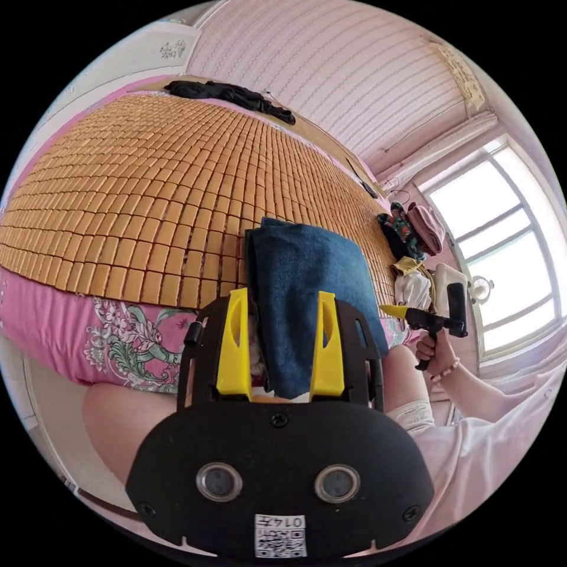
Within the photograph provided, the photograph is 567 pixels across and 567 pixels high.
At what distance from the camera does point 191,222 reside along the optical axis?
8.00 inches

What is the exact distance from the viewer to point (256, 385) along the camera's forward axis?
20.6 centimetres

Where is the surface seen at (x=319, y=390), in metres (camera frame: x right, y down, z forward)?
(0.014, 0.042, 0.060)

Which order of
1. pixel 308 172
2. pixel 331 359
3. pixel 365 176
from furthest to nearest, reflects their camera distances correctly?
pixel 365 176, pixel 308 172, pixel 331 359

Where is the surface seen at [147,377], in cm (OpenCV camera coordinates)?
(-15.6, 10.0, 13.2)

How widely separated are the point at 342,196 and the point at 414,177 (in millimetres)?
1832

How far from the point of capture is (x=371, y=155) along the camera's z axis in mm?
1405

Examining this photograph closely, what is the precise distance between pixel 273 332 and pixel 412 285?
593mm

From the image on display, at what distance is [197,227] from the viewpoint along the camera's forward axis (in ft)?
0.682

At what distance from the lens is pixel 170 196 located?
0.192 m

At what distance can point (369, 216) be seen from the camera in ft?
2.224

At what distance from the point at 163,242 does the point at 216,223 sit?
82 mm

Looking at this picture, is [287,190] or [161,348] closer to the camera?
[161,348]

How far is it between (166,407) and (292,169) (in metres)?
0.600

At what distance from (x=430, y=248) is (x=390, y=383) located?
0.631 m

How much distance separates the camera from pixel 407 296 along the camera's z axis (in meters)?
0.494

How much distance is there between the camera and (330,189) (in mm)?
525

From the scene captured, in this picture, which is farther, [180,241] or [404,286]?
[404,286]

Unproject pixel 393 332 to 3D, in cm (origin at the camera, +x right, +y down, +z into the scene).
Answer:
(33.6, 13.8, 44.8)

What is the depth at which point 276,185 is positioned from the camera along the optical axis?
1.156 ft

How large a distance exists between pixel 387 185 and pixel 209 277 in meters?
1.944

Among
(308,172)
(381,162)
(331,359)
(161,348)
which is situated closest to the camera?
(331,359)
